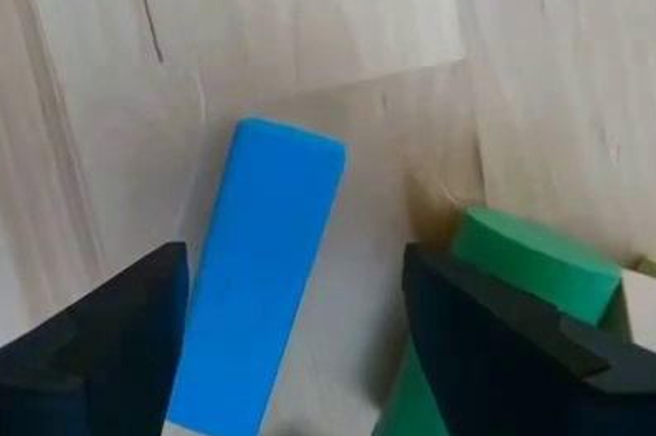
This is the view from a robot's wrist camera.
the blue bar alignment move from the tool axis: Left 0.008 meters, down 0.007 meters.
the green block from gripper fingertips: 0.043 meters.
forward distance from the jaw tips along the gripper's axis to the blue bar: 0.008 meters.
